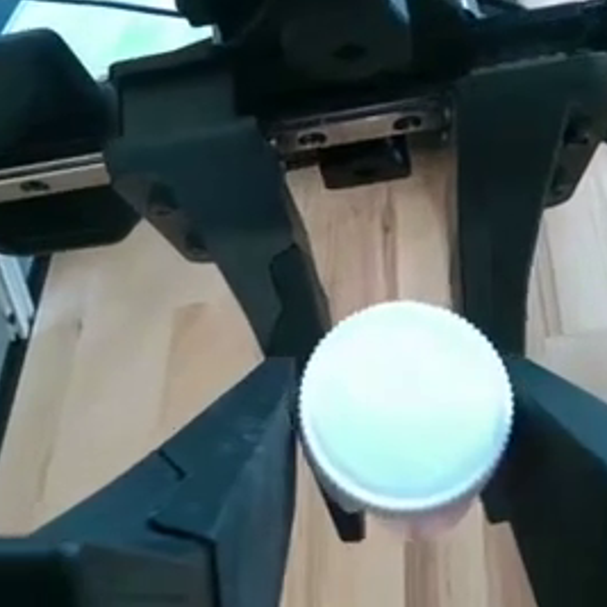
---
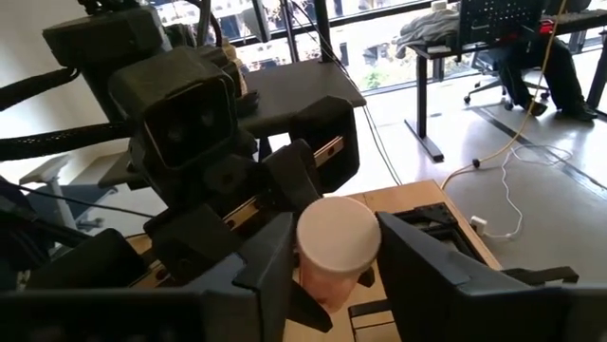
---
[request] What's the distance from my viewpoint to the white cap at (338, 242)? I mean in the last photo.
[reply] ~3.6in
